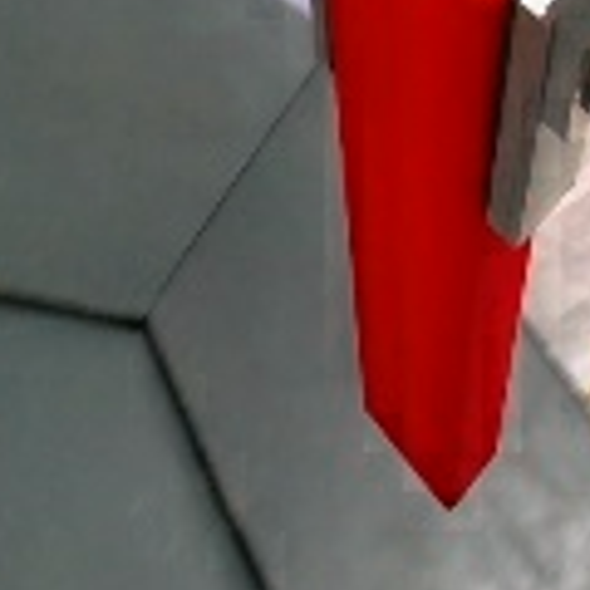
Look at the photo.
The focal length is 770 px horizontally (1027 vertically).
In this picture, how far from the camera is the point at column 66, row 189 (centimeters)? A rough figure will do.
Depth: 46cm.
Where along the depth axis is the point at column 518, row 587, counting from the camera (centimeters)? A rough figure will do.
Around 40cm.
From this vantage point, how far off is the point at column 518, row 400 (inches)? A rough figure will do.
I'd say 18in.
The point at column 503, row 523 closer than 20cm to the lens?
no
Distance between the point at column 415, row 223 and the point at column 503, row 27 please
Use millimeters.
approx 53mm
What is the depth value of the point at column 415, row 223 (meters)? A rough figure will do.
Roughly 0.16m.
